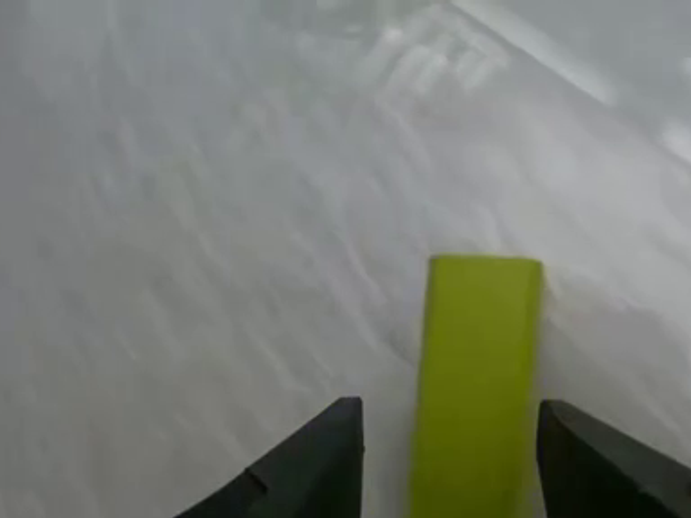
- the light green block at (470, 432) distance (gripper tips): 1.7 centimetres
